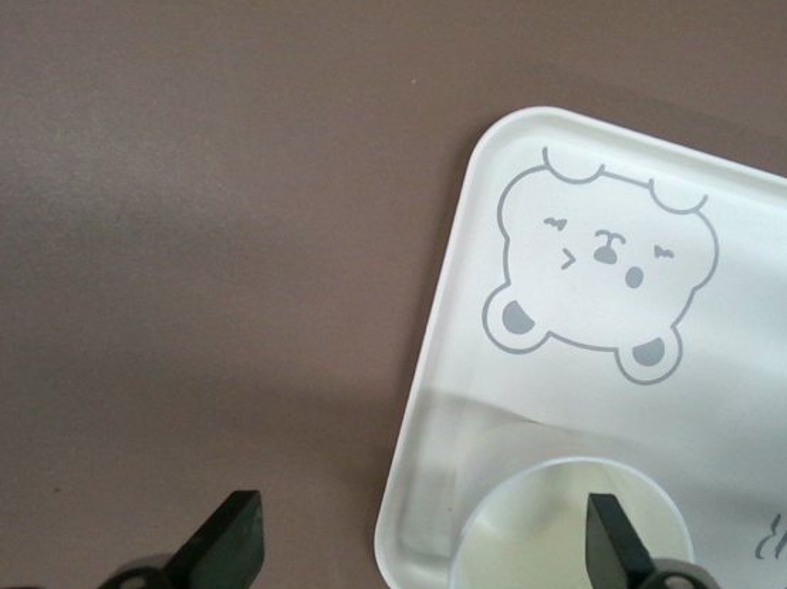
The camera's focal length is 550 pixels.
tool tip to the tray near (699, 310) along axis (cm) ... 9
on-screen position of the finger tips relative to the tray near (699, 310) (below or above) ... below
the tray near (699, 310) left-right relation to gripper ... right
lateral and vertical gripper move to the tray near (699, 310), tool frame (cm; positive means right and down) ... (12, -6)
